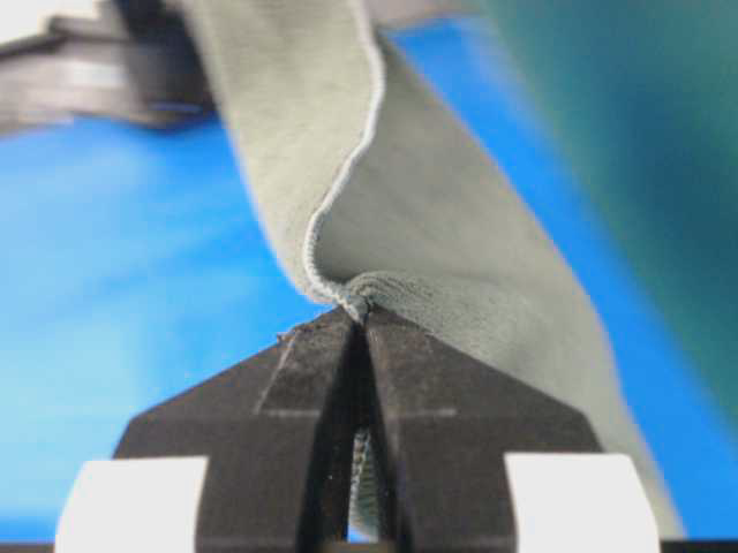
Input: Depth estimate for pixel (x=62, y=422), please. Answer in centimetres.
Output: 63.2 cm
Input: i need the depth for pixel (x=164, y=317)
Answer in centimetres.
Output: 68.6 cm
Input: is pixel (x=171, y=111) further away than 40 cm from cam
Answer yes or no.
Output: yes
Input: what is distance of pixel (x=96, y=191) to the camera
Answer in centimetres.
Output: 76.5 cm
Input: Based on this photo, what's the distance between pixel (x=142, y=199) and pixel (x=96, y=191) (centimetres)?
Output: 5.0 cm
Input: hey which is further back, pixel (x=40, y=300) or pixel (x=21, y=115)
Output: pixel (x=21, y=115)
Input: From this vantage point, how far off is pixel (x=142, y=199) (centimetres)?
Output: 75.9 cm
